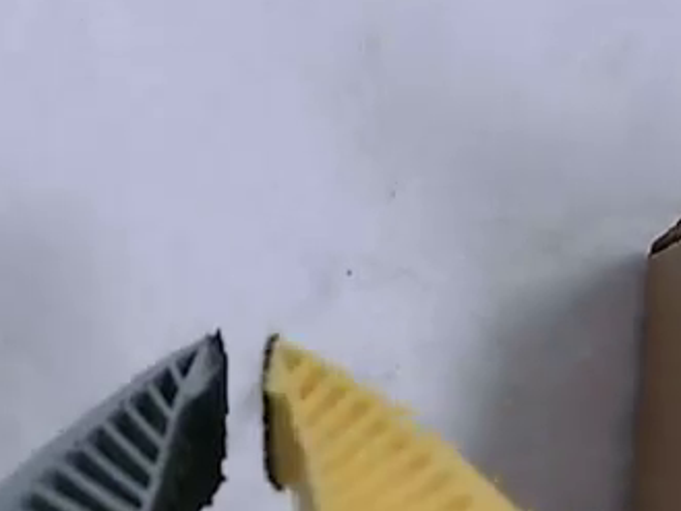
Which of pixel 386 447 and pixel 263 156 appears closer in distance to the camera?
pixel 386 447

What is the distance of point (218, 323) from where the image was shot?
200 mm

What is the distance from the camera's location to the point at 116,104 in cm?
21.0

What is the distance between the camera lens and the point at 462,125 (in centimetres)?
21.7

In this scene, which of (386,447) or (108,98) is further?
(108,98)

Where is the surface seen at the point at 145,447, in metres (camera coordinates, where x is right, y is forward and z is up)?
(-0.023, 0.110, -0.023)

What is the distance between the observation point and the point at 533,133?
0.714ft

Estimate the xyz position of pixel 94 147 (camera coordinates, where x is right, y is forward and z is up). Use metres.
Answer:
(-0.055, 0.206, 0.024)

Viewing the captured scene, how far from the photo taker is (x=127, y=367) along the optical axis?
19.5 centimetres

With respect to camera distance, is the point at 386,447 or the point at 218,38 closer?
the point at 386,447

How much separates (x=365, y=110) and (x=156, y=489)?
130 mm

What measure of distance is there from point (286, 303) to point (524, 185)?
6.1 cm

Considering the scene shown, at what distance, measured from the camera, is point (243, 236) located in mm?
205

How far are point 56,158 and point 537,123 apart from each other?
11.0cm

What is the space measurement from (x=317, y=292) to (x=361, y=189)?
2.6 cm

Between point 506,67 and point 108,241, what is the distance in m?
0.101

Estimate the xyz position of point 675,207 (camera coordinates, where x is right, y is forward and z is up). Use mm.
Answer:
(76, 217, 11)

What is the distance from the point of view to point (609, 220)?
0.215 meters

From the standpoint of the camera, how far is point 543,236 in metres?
0.212

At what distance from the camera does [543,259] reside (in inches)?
8.30
